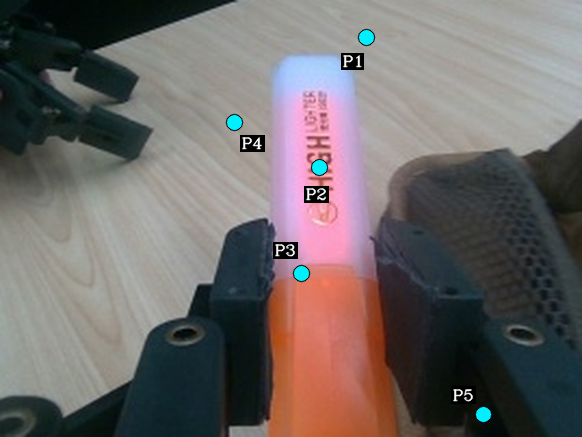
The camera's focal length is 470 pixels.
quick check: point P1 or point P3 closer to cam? point P3
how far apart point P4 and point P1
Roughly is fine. 16 cm
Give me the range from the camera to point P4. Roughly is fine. 33 cm
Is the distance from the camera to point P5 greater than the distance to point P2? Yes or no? no
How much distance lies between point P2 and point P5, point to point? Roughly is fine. 6 cm
